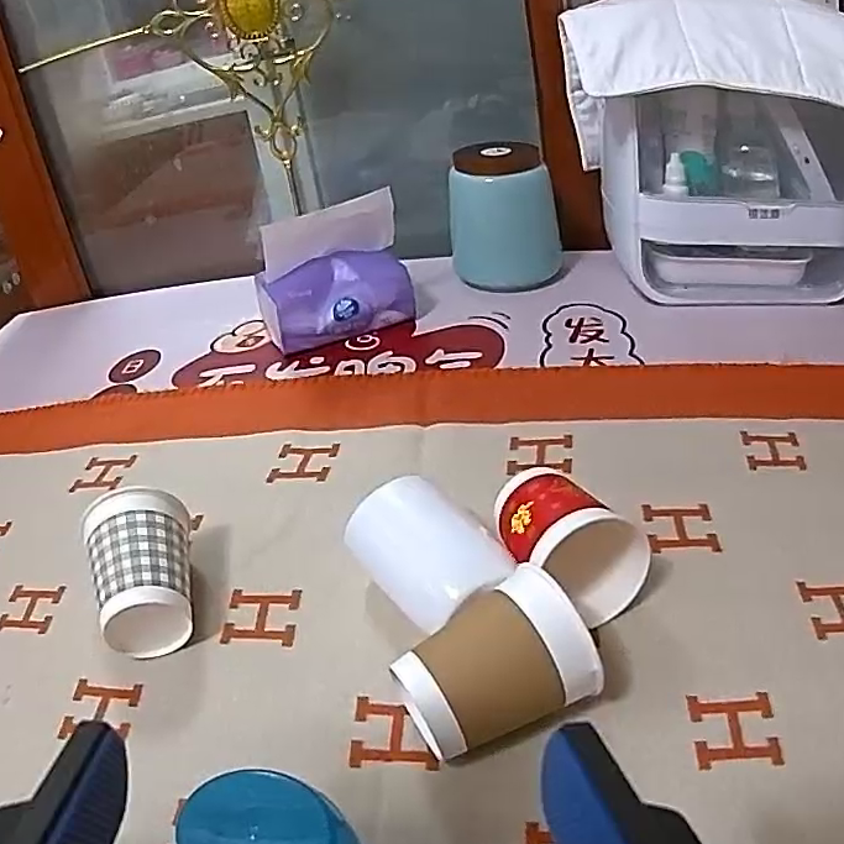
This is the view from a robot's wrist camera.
A speaker who always confuses left and right asks for 'the right one' of the purple tissue pack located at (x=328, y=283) and the grey checked paper cup in this picture. Which do they actually want, the purple tissue pack or the grey checked paper cup?
The grey checked paper cup.
Suppose someone rolled the grey checked paper cup directly at the purple tissue pack. Would it head toward the left or right of the photo?
Right.
Is `depth(the grey checked paper cup) - depth(the purple tissue pack)` negative or positive?
Negative.
